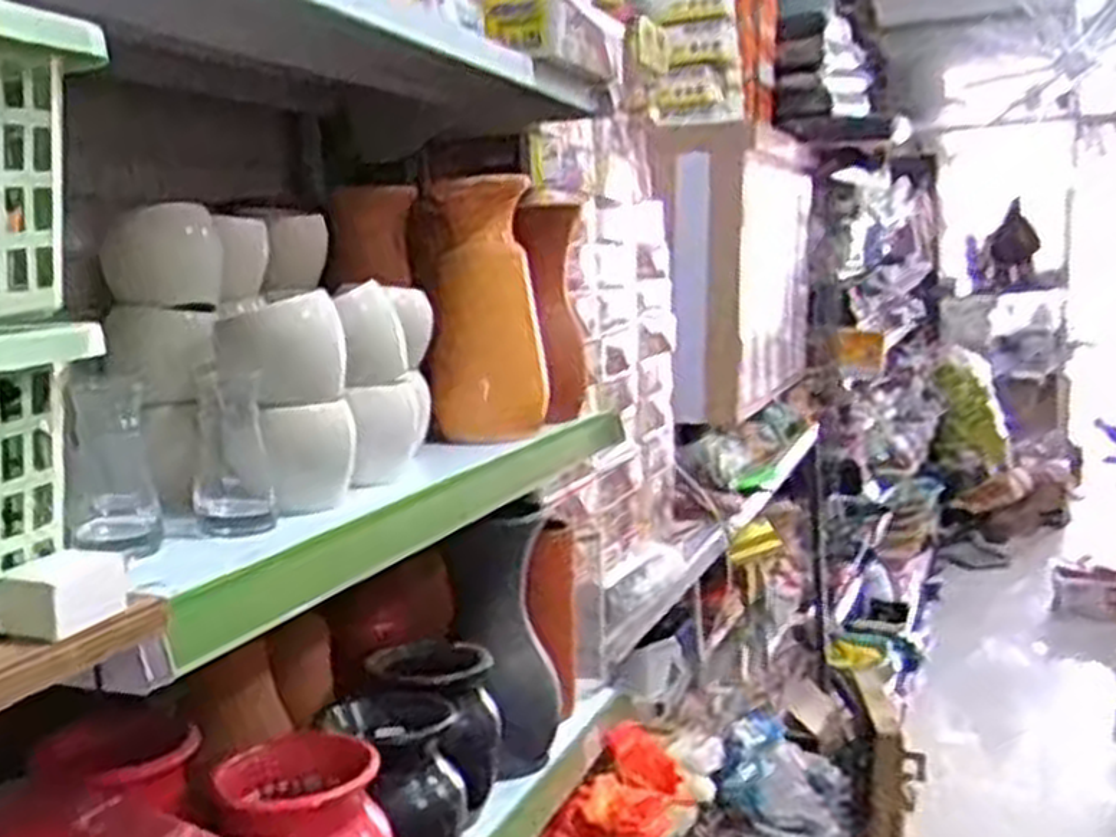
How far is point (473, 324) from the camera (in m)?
1.159
